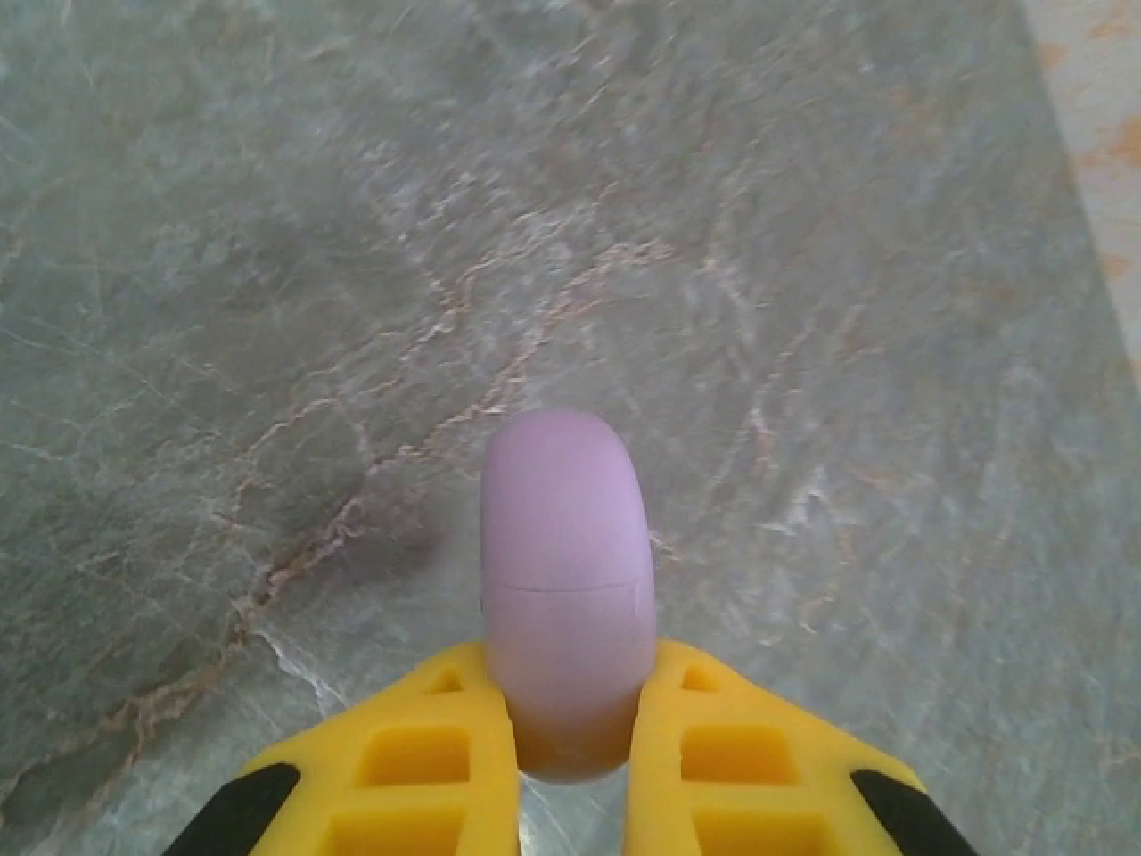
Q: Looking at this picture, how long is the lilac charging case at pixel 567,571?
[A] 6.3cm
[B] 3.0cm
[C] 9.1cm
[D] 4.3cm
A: D
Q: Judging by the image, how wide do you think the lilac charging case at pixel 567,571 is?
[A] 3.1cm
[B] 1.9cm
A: B
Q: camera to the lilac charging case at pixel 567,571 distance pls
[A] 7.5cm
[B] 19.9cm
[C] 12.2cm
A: A
